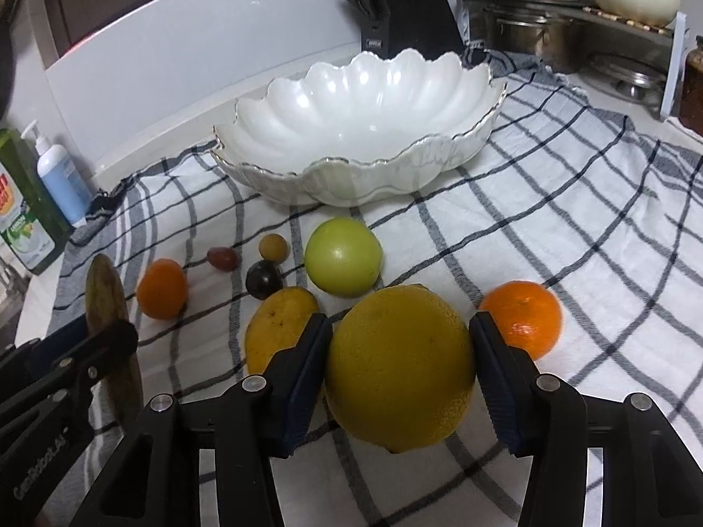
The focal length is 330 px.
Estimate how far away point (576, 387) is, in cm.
14.8
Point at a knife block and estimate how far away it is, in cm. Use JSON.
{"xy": [417, 19], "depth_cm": 42.1}
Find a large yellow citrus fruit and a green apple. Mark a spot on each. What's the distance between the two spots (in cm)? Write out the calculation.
Large yellow citrus fruit: at (399, 363), depth ≈ 9.0 cm
Green apple: at (342, 253), depth ≈ 18.8 cm
Offset across the image ≈ 4.1 cm
Depth offset = 18.8 − 9.0 = 9.8 cm
Straight-line distance = √(offset across the image² + depth offset²) = √(4.1² + 9.8²) = 10.6 cm
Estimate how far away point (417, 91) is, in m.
0.385
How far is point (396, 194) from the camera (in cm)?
25.4
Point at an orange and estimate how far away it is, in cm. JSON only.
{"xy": [524, 309], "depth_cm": 15.2}
